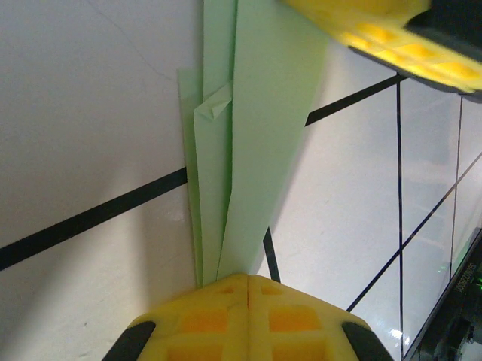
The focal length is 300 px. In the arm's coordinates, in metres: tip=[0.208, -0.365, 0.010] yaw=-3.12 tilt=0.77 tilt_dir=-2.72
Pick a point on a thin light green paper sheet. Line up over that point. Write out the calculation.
Thin light green paper sheet: at (259, 127)
Going straight down, the gripper lands at: (239, 287)
Error right in the picture ≈ 0.007 m
Error up in the picture ≈ 0.051 m
Picture right, in the arm's axes = (cos(yaw), sin(yaw)) = (cos(-3.12), sin(-3.12)) = (-1.000, -0.022)
Picture up, in the arm's axes = (-sin(yaw), cos(yaw)) = (0.022, -1.000)
Move = error right × picture right + error up × picture up = 0.007 × (-1.000, -0.022) + 0.051 × (0.022, -1.000) = (-0.006, -0.051) m
Goal = tip + move = (0.208, -0.365) + (-0.006, -0.051) = (0.202, -0.416) m
Distance to move = √((-0.006)² + (-0.051)²) = 0.051 m
Lined up before moving (within 0.02 m)? 0.051 ≥ 0.02, so no
